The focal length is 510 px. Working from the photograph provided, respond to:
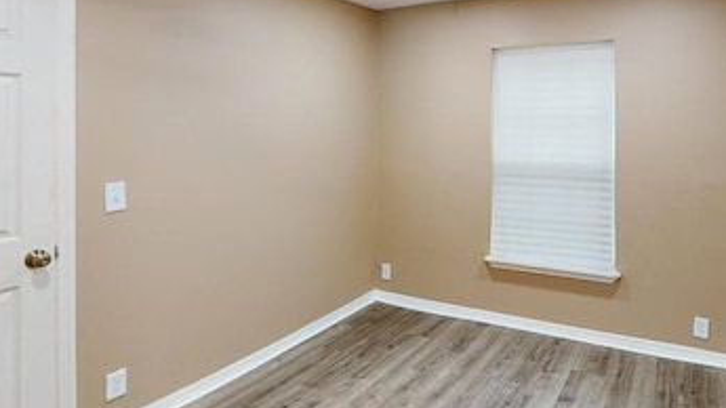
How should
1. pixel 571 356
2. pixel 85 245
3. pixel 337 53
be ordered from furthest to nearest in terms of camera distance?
pixel 337 53 → pixel 571 356 → pixel 85 245

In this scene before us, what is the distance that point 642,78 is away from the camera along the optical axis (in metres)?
2.94

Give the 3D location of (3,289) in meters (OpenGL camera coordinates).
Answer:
(-1.36, -0.33, -2.38)

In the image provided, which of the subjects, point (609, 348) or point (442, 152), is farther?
point (442, 152)

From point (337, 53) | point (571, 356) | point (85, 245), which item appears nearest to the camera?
point (85, 245)

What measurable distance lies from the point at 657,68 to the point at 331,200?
8.00 ft

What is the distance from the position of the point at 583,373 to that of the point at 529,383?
0.37 meters

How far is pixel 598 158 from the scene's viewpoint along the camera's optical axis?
126 inches

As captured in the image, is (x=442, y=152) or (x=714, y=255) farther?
(x=442, y=152)

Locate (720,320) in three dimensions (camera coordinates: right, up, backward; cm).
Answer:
(219, -72, -277)

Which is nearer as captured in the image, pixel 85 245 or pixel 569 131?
pixel 85 245

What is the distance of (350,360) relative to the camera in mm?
3345

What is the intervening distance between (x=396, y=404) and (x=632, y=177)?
2.00 metres

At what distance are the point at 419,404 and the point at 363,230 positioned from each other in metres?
1.74

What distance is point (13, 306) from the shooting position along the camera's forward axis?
2.41 metres

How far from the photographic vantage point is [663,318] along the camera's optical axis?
9.79 ft

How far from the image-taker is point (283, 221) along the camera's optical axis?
3.56 meters

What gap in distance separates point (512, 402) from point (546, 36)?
2.36 m

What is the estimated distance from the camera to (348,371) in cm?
320

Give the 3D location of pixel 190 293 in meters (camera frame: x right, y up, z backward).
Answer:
(-0.87, -0.47, -3.03)

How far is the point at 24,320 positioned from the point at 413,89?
2.76 m

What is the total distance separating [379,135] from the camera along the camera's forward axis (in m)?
4.28

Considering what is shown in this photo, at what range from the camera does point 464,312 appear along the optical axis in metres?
3.90
